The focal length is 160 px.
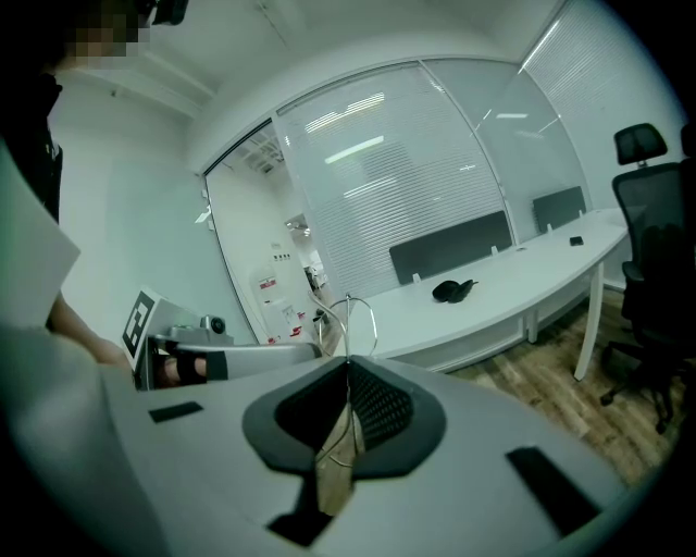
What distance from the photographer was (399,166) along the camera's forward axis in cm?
81.7

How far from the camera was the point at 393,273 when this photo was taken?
91.8cm

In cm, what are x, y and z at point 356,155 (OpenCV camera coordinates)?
(5.0, -73.7, 85.3)

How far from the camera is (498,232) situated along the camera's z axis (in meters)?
0.73

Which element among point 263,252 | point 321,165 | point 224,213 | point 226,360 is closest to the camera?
point 226,360

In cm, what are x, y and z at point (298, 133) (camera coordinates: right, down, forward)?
(-33.8, -99.3, 89.0)

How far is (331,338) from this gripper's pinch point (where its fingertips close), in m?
2.25

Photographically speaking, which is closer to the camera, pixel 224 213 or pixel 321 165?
pixel 321 165

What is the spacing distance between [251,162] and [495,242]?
3.29 m

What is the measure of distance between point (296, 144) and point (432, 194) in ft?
3.07

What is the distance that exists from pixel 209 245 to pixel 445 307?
1.55 metres

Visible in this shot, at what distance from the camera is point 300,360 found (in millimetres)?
102

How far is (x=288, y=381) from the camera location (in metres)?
0.07

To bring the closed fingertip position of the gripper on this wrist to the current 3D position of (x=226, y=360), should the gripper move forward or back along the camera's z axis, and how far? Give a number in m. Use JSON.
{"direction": "back", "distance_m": 0.023}

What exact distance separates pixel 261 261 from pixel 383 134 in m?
1.86

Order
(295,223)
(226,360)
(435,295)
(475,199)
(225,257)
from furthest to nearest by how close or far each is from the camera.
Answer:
(295,223) > (225,257) > (475,199) > (435,295) > (226,360)

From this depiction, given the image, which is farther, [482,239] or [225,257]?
[225,257]

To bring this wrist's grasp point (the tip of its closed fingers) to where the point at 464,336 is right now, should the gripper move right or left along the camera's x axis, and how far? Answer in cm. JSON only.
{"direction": "right", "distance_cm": 31.1}

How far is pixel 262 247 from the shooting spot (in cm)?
203.3

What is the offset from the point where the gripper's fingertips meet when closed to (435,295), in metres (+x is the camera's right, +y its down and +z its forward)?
(0.340, 0.014, 0.472)

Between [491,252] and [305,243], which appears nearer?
[491,252]

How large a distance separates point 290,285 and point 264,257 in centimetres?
58.5

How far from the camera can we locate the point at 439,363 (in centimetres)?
98.0

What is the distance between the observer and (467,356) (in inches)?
36.66

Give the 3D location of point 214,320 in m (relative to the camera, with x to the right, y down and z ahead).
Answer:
(-0.145, 0.047, 0.148)

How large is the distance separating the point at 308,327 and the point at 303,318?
0.16 metres

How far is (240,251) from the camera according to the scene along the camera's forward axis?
165.0 centimetres
